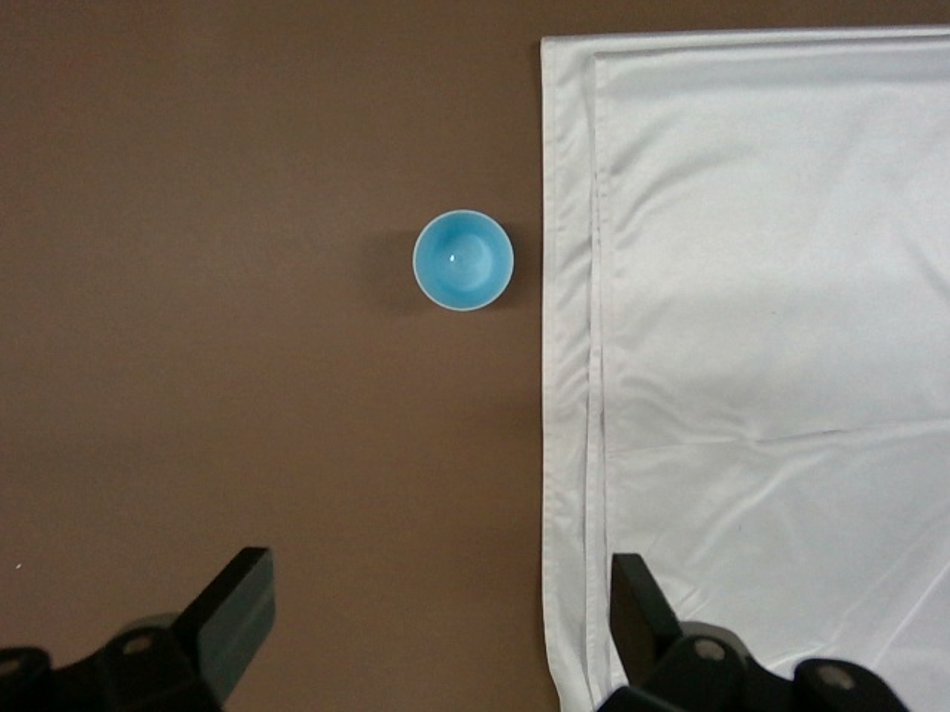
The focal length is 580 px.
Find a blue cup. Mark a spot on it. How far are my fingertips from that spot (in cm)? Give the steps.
Where the fingertips would meet: at (443, 579), depth ≈ 16.4 cm
Blue cup: at (463, 255), depth ≈ 51.7 cm
Forward = object depth - fingertip depth = 51.7 - 16.4 = 35.3 cm
Right of the fingertips ≈ -0.4 cm
Down from the fingertips ≈ -15.8 cm
Total distance = sqrt(forward^2 + right^2 + down^2) = sqrt(35.3^2 + (-0.4)^2 + (-15.8)^2) = 38.7 cm
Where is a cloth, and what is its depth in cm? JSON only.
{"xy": [747, 211], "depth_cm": 51.6}
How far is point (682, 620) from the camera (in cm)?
57.4
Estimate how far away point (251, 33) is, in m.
0.49
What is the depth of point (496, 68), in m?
0.50
